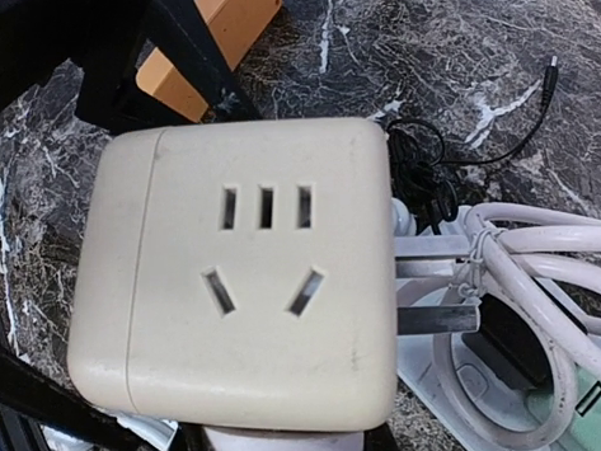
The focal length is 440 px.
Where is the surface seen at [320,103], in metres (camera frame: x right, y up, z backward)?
(0.013, 0.079, -0.274)

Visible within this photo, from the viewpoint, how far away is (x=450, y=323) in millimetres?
98

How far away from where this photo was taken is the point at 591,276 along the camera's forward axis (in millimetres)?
102

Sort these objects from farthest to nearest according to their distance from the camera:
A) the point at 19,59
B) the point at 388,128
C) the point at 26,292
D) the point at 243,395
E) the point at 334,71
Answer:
1. the point at 26,292
2. the point at 334,71
3. the point at 388,128
4. the point at 19,59
5. the point at 243,395

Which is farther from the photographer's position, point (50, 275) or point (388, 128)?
point (50, 275)

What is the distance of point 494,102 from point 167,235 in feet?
0.756

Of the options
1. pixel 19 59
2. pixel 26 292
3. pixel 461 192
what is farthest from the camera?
pixel 26 292

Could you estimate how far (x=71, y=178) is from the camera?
32.5 centimetres

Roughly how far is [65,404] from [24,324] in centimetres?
28.6

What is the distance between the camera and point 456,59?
255 mm

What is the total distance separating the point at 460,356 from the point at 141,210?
0.555 feet

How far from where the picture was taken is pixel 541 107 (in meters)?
0.227

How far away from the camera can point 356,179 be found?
7.2 centimetres

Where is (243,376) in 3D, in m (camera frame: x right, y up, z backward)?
(-0.008, -0.022, -0.061)

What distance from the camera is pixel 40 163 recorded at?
0.348 m

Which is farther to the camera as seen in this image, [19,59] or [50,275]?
[50,275]

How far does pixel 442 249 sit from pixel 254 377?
6.8cm

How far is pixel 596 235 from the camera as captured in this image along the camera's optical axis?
0.320ft

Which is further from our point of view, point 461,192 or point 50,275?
point 50,275

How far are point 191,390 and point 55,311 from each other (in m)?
0.279

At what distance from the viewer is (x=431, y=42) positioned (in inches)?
10.44

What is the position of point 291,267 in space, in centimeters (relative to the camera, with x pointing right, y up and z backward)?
(-0.1, -0.6, -6.7)

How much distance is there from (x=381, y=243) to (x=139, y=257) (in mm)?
40
